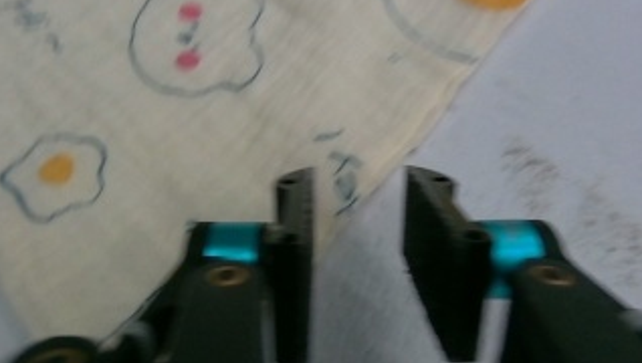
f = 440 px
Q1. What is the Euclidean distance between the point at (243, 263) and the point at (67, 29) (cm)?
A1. Around 13.4 centimetres.

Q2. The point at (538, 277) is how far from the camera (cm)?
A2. Around 6.7 centimetres.

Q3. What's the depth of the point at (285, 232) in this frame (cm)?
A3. Around 7.5 centimetres.

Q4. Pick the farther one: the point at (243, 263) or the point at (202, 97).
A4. The point at (202, 97).

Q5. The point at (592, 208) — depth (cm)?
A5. Around 13.4 centimetres.

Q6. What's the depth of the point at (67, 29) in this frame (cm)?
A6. Around 15.6 centimetres.

